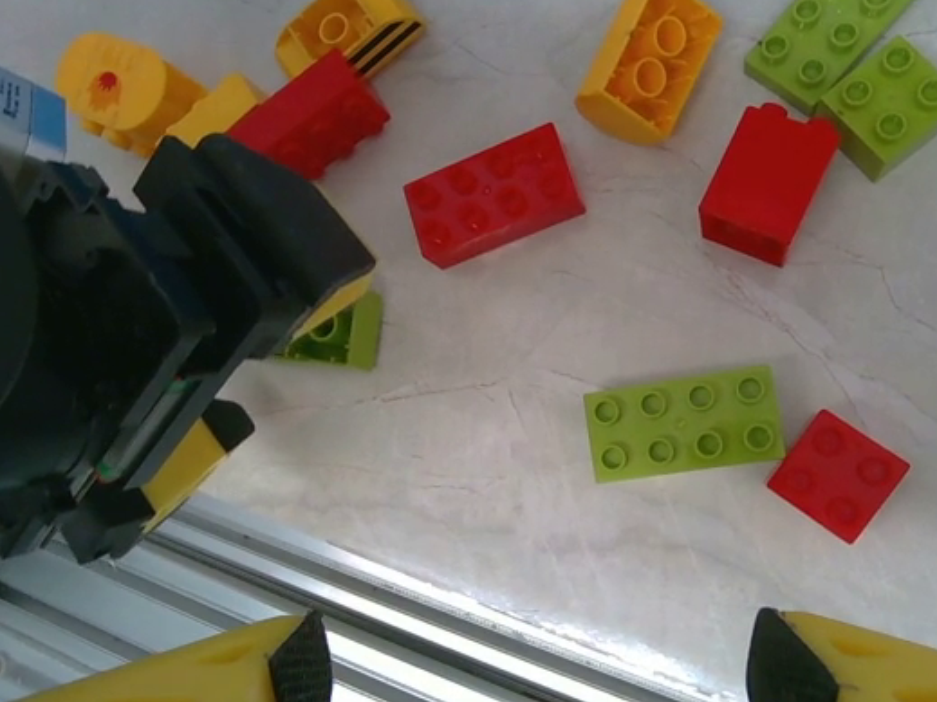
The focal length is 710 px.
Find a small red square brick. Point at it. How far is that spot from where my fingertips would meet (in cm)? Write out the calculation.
Where the fingertips would meet: at (537, 650), depth ~ 9.3 cm
Small red square brick: at (840, 473), depth ~ 22.4 cm
Ahead = object depth - fingertip depth = 22.4 - 9.3 = 13.1 cm
Right of the fingertips ~ 9.8 cm
Down from the fingertips ~ -0.6 cm
Total distance = sqrt(ahead**2 + right**2 + down**2) = sqrt(13.1**2 + 9.8**2 + (-0.6)**2) = 16.4 cm
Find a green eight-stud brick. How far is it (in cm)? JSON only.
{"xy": [685, 423], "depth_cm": 23.8}
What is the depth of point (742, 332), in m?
0.255
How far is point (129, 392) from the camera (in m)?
0.164
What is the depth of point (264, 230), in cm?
18.4
